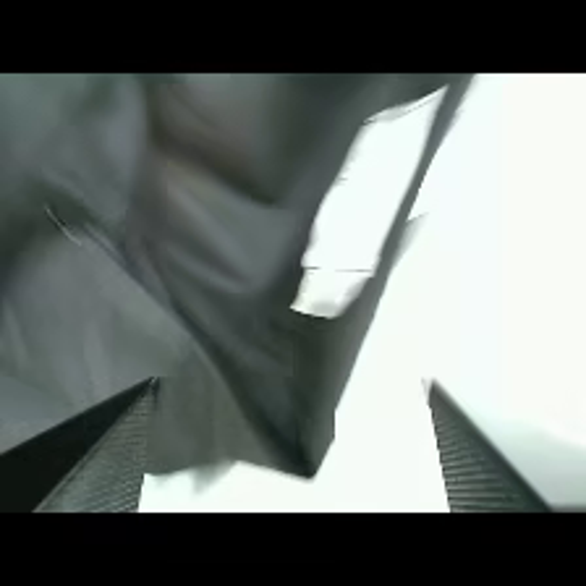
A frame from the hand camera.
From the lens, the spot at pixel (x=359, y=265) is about 11 inches away.
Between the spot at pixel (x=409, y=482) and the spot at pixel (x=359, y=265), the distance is 5 inches.
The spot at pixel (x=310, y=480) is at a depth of 13 inches.
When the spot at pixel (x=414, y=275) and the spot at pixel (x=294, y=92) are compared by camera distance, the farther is the spot at pixel (x=414, y=275).
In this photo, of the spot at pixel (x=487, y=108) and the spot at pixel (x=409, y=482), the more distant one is the spot at pixel (x=409, y=482).
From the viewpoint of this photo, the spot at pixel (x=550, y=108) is 11 inches away.
